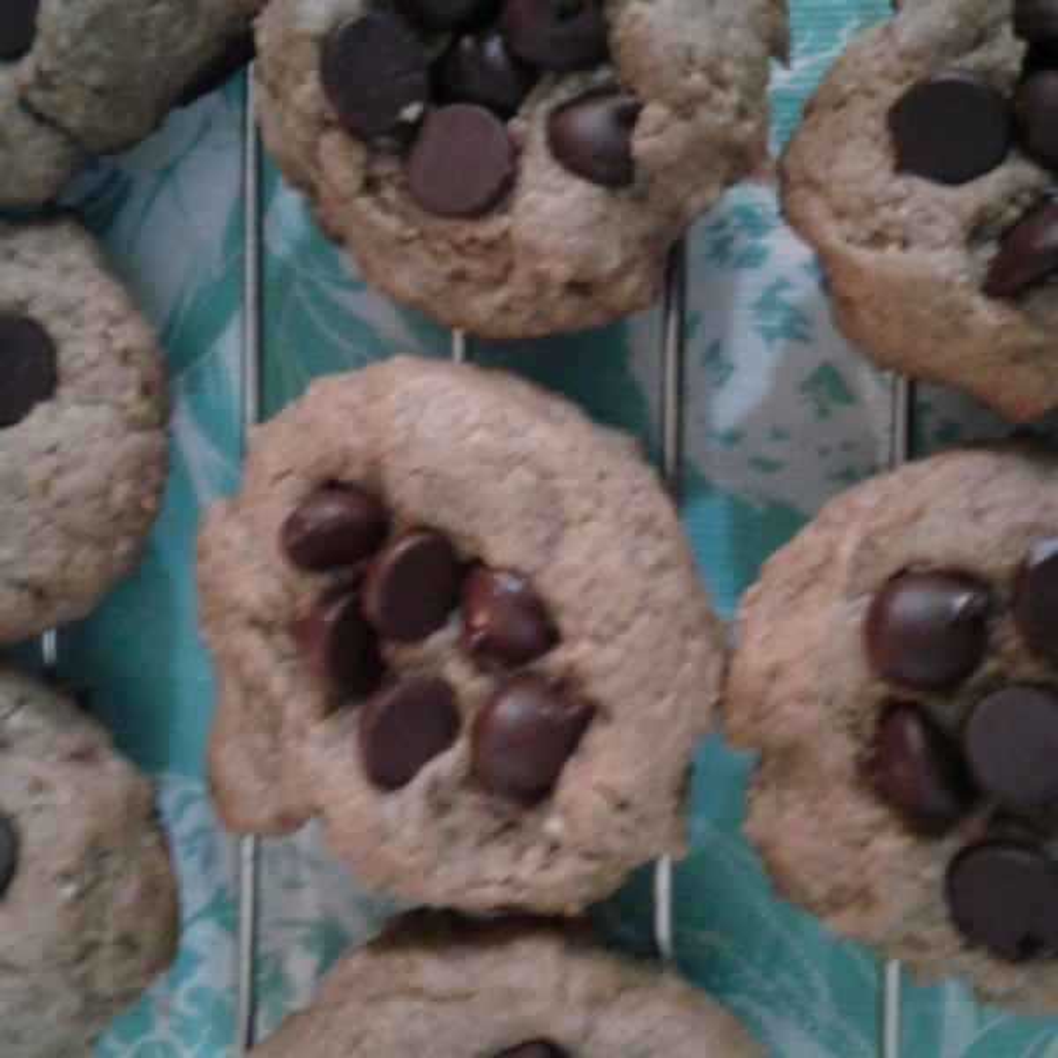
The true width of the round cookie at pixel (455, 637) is 5.1 centimetres.
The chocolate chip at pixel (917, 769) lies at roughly 14.9 centimetres from the camera.
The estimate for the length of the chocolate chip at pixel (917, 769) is 1.1 centimetres.
